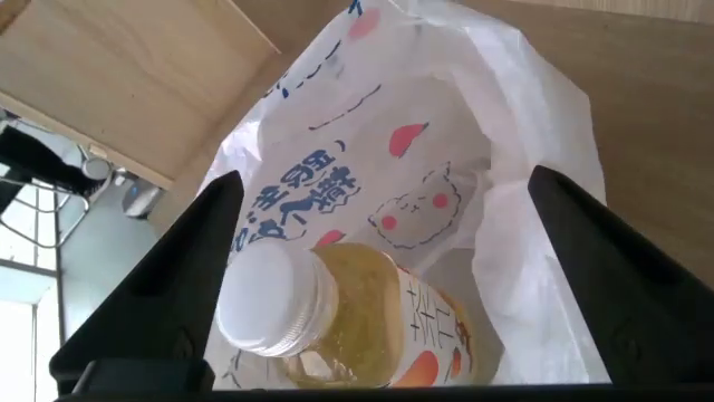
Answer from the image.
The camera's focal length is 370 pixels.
Question: Tell me the distance from the camera to the spot at <299, 201>. Tell me briefly.
Answer: Maybe 24.0 cm.

Question: how far away is the spot at <602, 83> from the camera in this shot
Answer in a sentence.
Answer: It's about 28.4 cm away.

Question: If you stretched a string from the spot at <222, 106> straight to the spot at <635, 181>, how long would it be? Tell me briefly.
Answer: approx 52.8 cm

Question: Estimate the camera's range to the spot at <222, 106>. Tell me briefly.
Answer: Around 56.5 cm.

Question: Next, the distance between the spot at <185, 72> and the spot at <363, 262>. Answer in a sentence.
Answer: The distance is about 48.4 cm.

Question: Which is the more distant of the spot at <76, 75> and the spot at <363, 262>? Tell me briefly.
Answer: The spot at <76, 75>.

Question: What's the depth of the spot at <185, 72> in this frame? Tell me briefly.
Answer: 51.6 cm.

Question: how far away is the spot at <635, 181> from the camera in this shot
Tell me briefly.
Answer: Looks like 24.1 cm.

